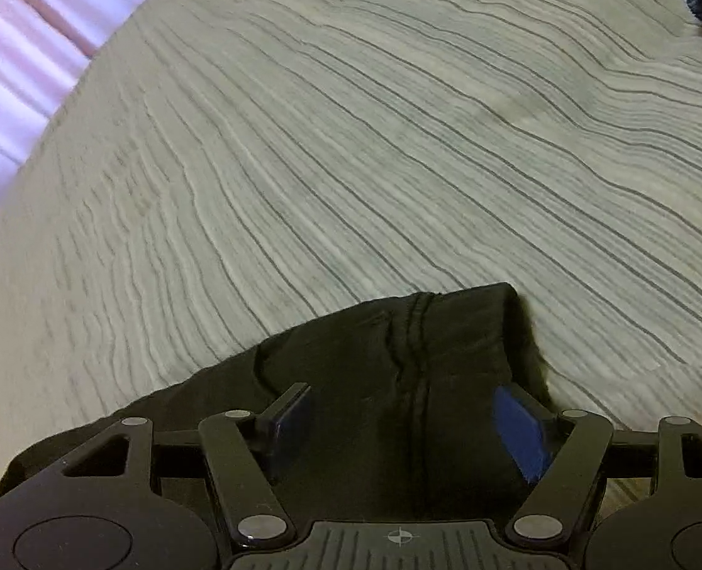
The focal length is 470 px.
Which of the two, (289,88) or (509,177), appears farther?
(289,88)

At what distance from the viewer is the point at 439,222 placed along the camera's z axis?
0.715 ft

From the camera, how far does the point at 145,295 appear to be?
0.34 metres

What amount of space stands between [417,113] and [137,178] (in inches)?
12.23

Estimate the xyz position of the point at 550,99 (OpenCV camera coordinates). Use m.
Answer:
(0.099, -0.095, 0.210)

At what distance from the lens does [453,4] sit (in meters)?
0.28

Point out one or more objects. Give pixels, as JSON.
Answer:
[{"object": "black garment", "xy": [401, 366]}]

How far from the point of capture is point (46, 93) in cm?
129.4

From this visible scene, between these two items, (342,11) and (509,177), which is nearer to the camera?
(509,177)

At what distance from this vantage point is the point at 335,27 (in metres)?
0.34

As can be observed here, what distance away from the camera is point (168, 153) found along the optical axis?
1.352 ft

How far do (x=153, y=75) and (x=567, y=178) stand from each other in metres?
0.56

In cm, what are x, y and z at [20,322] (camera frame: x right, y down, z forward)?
(-44.5, 4.9, 51.3)

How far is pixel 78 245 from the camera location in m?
0.46

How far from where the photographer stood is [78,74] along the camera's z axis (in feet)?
4.35

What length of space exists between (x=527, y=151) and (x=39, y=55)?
5.542ft

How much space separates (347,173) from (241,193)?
8.9 centimetres
